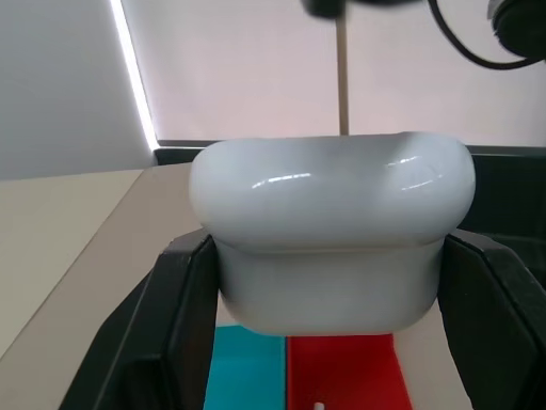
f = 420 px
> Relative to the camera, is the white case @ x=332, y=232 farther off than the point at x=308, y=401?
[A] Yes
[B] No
[B]
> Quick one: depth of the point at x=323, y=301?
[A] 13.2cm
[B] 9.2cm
[B]
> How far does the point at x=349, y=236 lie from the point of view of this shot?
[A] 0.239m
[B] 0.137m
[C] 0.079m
[C]
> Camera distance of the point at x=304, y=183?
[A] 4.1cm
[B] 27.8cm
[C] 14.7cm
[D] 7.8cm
[D]
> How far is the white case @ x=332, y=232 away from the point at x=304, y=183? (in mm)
11mm
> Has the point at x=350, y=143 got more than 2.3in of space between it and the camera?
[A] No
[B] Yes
[B]
